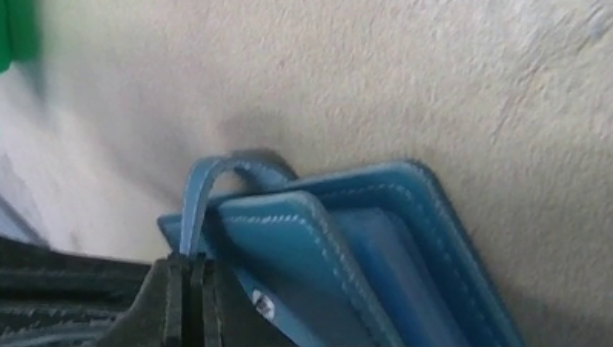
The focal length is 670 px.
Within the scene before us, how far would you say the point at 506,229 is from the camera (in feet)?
0.368

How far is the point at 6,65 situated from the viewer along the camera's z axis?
0.960 ft

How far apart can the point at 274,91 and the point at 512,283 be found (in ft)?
0.196

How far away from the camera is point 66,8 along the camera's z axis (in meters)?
0.213

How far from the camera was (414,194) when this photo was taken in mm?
120

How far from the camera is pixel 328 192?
0.136m

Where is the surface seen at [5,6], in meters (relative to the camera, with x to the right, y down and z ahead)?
(-0.127, -0.070, 0.262)

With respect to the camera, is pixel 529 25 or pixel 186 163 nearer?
pixel 529 25

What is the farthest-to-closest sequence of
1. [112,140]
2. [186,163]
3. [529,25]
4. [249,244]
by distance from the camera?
[112,140], [186,163], [249,244], [529,25]

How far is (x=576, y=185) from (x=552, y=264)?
0.66 inches

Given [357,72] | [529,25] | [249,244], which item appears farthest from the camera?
[249,244]

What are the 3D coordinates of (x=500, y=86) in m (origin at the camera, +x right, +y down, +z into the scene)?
(0.027, -0.012, 0.098)

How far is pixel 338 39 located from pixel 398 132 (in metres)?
0.019

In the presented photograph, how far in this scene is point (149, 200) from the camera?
247mm

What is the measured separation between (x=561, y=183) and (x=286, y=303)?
64mm

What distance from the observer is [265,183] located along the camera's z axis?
0.157 meters

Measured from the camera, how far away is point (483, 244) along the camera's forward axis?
0.388 ft

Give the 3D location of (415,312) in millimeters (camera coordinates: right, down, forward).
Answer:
(19, 25, 127)

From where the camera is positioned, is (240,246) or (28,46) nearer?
(240,246)

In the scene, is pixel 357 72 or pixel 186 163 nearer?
pixel 357 72

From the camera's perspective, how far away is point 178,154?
202 millimetres

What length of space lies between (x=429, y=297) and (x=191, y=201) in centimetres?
5.7

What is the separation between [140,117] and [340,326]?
0.362 ft
